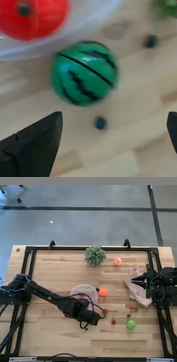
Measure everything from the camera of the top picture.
Q1. pointing at the striped green melon ball @ 84,72: required horizontal and vertical move
Give it in m.
A1. left: 0.027, then up: 0.017

Q2. how much further forward from the gripper tips to the tiny dark berry @ 100,123
Give it in m. Just the number.
A2. 0.094

Q3. Looking at this frame, how far are the fingertips from the red tomato-like ball @ 25,11 in m? Just the number.
A3. 0.105

Q4. Sideways, where's the tiny dark berry @ 100,123 compared to the fingertips in m?
A4. left: 0.014

